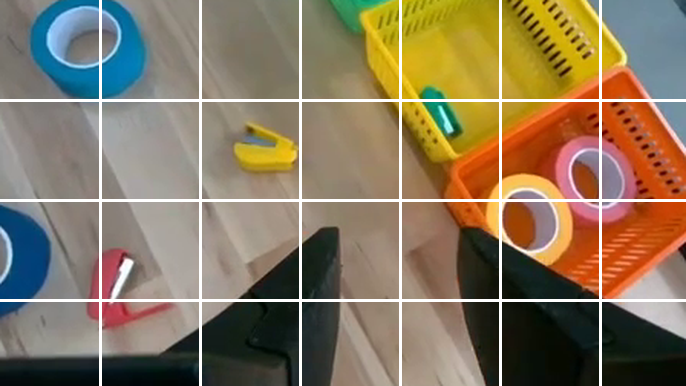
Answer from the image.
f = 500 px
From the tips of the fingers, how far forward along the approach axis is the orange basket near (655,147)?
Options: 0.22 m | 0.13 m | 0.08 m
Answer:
0.22 m
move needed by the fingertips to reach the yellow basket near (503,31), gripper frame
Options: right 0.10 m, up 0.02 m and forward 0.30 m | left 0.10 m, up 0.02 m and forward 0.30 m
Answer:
right 0.10 m, up 0.02 m and forward 0.30 m
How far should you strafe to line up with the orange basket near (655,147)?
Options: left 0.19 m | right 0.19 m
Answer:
right 0.19 m
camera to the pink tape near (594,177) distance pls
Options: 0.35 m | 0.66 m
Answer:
0.35 m
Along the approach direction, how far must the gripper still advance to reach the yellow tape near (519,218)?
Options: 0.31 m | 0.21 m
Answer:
0.21 m
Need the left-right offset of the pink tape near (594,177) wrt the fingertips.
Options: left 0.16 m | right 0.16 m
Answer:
right 0.16 m
